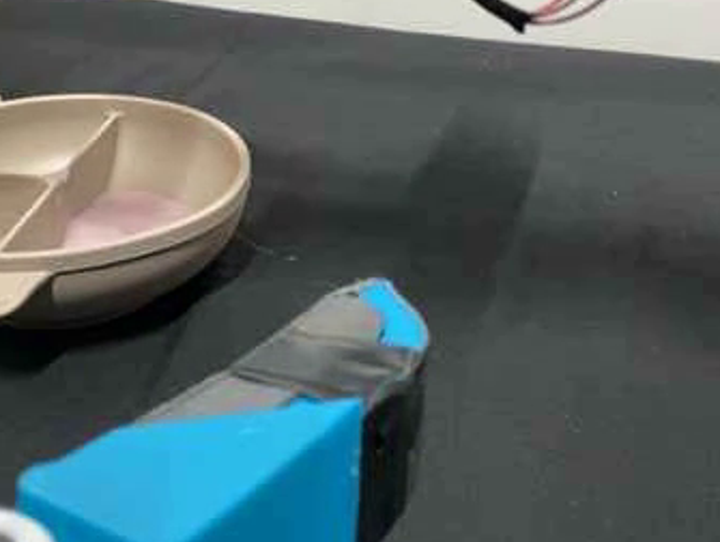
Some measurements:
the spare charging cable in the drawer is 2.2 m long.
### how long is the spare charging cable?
the spare charging cable is 2.2 m long.

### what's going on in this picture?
a blue and grey gripper finger wrapped in dark tape reaches over a black surface, with a beige divided dish off to the left.

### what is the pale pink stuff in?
a section of the beige dish

### Does the point at column 529, row 308 appear deeper in the image than the point at column 325, row 162? Yes or no?
No

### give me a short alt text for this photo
a robot gripper near a sectioned dish on a dark cloth-like surface.

